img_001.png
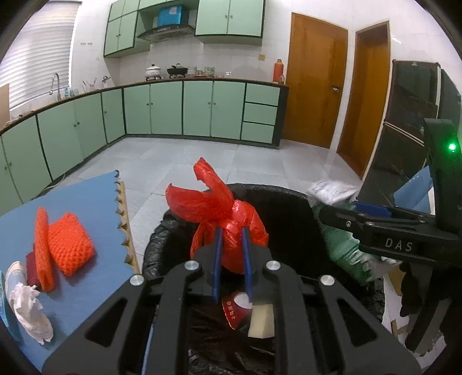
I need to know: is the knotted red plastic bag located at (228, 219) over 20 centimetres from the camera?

nope

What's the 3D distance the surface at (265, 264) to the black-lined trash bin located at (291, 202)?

Close to 25.1 centimetres.

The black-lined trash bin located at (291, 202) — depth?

Its depth is about 31.0 centimetres.

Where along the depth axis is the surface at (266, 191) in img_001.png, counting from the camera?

Depth: 31.3 centimetres.

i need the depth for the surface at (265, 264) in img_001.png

Roughly 7.7 centimetres from the viewpoint.

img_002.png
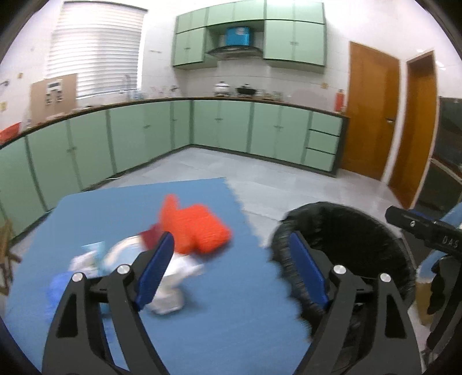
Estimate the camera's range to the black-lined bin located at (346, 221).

It's 37.7 centimetres away.

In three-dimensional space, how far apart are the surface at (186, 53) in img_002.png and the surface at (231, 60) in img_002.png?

That's roughly 71.9 centimetres.

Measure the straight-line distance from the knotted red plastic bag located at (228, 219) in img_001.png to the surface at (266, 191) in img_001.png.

They're about 19.6 centimetres apart.

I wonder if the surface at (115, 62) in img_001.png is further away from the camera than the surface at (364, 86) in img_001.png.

yep

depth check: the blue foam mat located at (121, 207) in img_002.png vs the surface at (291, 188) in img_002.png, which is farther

Probably the surface at (291, 188) in img_002.png.

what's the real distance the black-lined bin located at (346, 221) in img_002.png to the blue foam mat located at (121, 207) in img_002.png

About 55.5 centimetres, straight-line.

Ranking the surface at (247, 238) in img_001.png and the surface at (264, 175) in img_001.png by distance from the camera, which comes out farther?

The surface at (264, 175) in img_001.png is farther.

